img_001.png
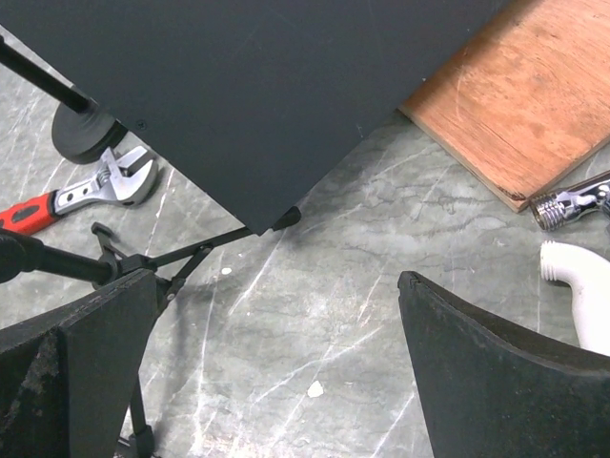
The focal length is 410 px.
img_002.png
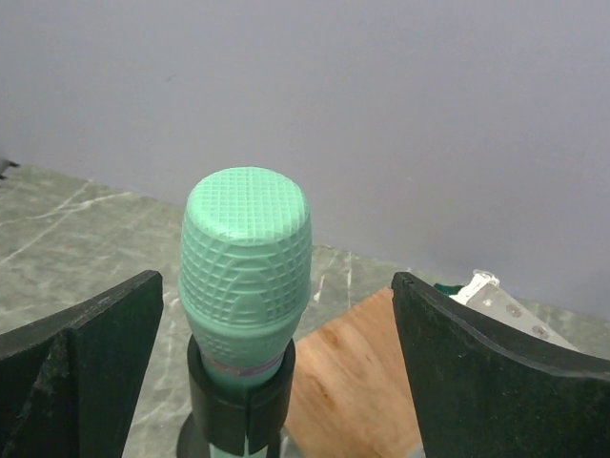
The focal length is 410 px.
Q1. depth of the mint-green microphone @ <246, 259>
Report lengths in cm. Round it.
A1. 11 centimetres

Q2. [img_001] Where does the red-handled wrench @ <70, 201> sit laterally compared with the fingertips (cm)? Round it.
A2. 21 centimetres to the left

